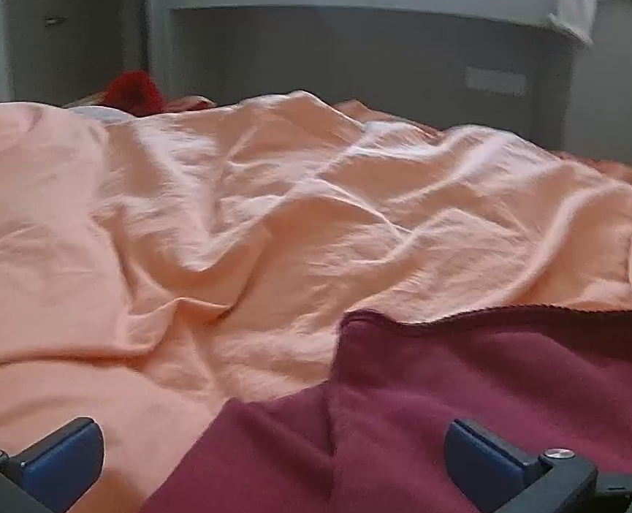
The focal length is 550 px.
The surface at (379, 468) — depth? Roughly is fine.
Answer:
That's 177mm.
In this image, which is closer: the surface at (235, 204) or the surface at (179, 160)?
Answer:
Going with the surface at (235, 204).
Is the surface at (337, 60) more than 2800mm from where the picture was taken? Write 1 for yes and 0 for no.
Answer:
0
